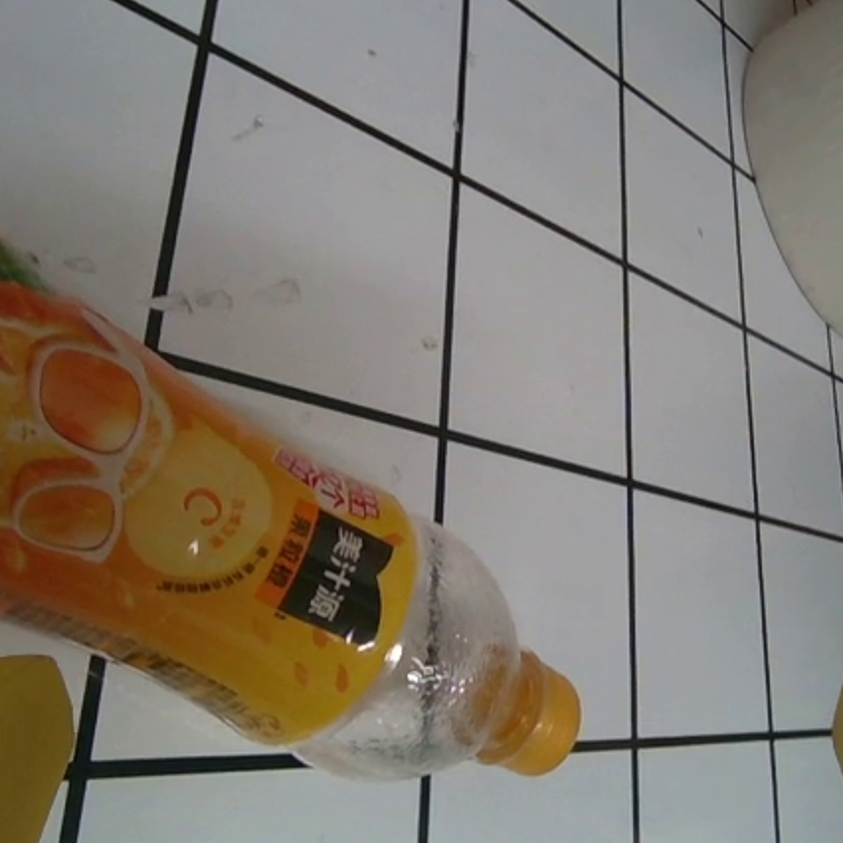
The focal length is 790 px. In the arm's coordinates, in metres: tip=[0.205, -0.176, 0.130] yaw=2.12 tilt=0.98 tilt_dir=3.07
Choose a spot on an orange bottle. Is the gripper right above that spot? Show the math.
Orange bottle: pixel (188, 545)
Where the gripper would land: (196, 674)
Offset right in the image ≈ -0.009 m
Offset up in the image ≈ 0.022 m
Image right, in the arm's axes = (cos(yaw), sin(yaw)) = (cos(2.12), sin(2.12)) = (-0.522, 0.853)
Image up, in the arm's axes = (-sin(yaw), cos(yaw)) = (-0.853, -0.522)
Move = offset right * image right + offset up * image up = -0.009 * (-0.522, 0.853) + 0.022 * (-0.853, -0.522) = (-0.014, -0.019) m
Target = tip + move = (0.205, -0.176) + (-0.014, -0.019) = (0.191, -0.195) m
Length of the move = sqrt((-0.014)^2 + (-0.019)^2) = 0.024 m
Lined up (within 0.02 m)? 0.024 >= 0.02, so no
